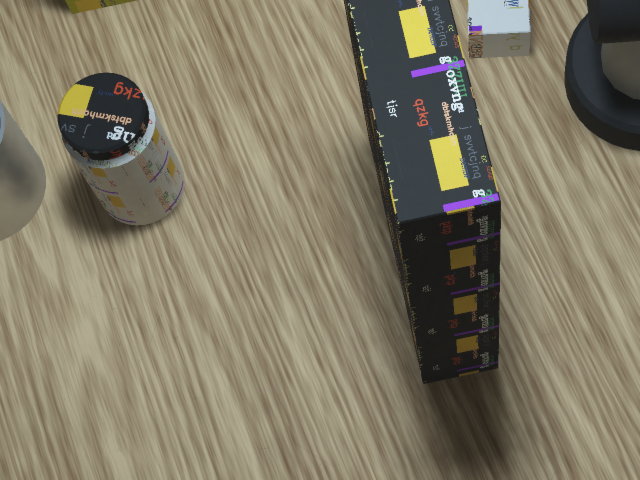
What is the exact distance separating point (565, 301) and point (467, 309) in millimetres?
161

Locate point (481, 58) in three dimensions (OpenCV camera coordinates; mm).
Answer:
(121, -136, 1072)

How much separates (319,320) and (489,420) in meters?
0.138

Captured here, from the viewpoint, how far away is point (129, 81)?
3.126 ft

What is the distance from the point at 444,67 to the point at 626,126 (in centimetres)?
29.8

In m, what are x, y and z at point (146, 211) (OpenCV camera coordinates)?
(-0.124, -0.020, 1.025)

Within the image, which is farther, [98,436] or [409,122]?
[98,436]

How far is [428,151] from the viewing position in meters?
0.728

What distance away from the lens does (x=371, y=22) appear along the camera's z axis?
0.759 m

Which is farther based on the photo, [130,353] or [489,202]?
[130,353]

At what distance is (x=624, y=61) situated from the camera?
0.971m

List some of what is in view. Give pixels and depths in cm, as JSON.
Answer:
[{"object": "box", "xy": [432, 180], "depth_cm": 72.2}]

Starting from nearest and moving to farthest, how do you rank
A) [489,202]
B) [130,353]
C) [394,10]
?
[489,202] < [394,10] < [130,353]

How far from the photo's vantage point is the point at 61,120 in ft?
3.108

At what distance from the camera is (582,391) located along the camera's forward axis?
970mm

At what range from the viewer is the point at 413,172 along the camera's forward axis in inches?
28.53

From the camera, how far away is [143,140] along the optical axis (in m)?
0.954

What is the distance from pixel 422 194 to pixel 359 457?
30.4 centimetres
